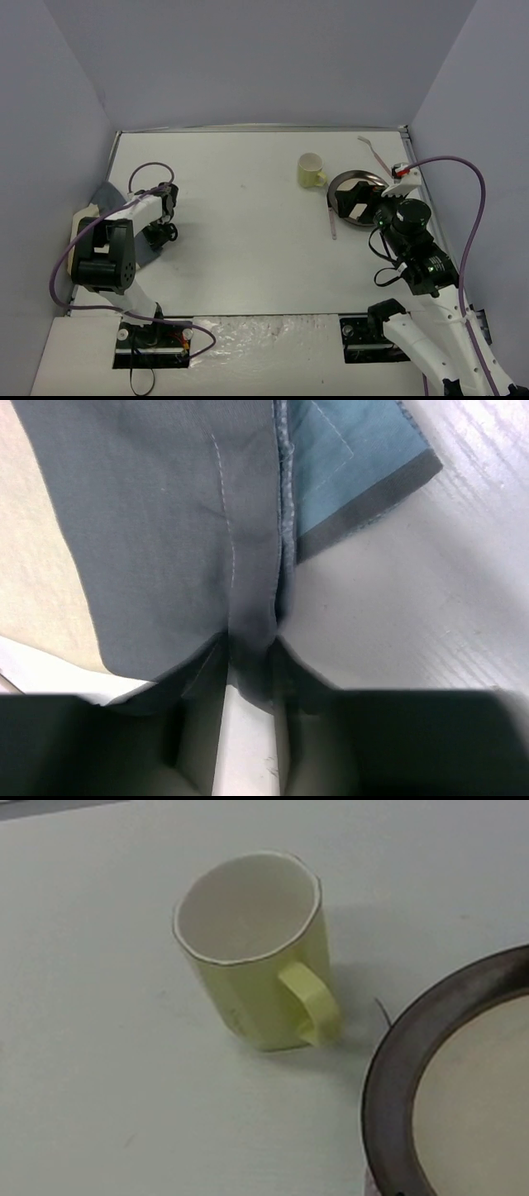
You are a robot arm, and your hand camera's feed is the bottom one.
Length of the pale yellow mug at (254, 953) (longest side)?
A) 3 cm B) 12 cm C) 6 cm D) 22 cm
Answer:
B
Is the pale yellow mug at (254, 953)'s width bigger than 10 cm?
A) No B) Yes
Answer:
A
